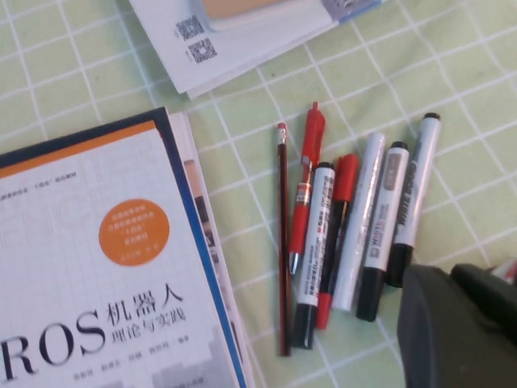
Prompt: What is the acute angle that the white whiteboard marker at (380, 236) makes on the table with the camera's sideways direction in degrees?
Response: 74

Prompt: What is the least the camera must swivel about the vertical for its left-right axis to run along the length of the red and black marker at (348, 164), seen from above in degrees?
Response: 79

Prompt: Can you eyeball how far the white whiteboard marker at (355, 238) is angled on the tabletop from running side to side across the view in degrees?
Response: 75

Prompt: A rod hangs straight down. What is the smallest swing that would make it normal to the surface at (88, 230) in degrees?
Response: 1

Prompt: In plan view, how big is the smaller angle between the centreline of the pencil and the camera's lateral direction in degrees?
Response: 90

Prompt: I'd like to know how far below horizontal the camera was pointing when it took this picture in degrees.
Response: 71

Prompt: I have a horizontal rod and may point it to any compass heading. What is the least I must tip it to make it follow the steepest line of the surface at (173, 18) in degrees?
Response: 2

